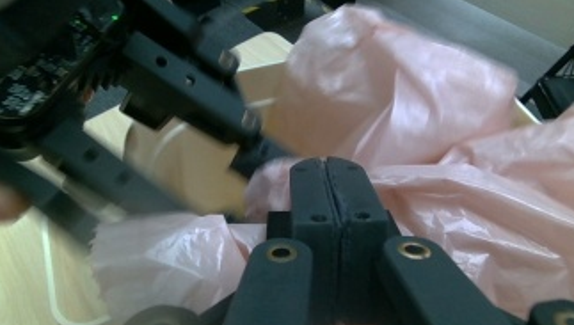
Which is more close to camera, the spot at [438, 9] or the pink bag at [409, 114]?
When the spot at [438, 9] and the pink bag at [409, 114] are compared by distance to the camera, the closer is the pink bag at [409, 114].
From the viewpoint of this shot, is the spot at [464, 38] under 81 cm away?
nope
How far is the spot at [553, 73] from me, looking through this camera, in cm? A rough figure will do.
From where the picture was taken, the spot at [553, 73] is about 100 cm away.
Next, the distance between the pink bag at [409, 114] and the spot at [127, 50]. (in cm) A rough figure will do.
Taking depth into account, the pink bag at [409, 114] and the spot at [127, 50] are 10 cm apart.
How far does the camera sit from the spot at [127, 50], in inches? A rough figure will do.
From the lens, the spot at [127, 50] is about 5 in away.
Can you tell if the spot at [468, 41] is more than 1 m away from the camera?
yep
